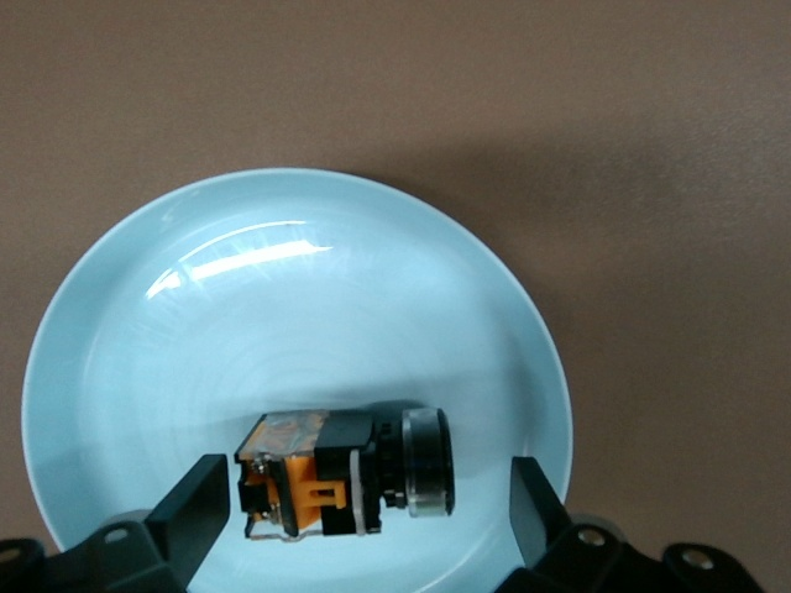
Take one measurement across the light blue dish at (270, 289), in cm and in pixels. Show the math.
Physical size: about 17.7 cm
Edges: (25, 381), (564, 381)
Apparent size = 564 - 25 = 539 px
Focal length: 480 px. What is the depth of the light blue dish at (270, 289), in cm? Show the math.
Depth = focal length * physical size / apparent size = 480 * 17.7 / 539 = 15.8 cm
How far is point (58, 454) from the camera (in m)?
0.17
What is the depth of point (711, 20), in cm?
15.4
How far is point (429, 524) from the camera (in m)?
0.18
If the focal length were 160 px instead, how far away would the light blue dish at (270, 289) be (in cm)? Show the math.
Depth = focal length * physical size / apparent size = 160 * 17.7 / 539 = 5.3 cm
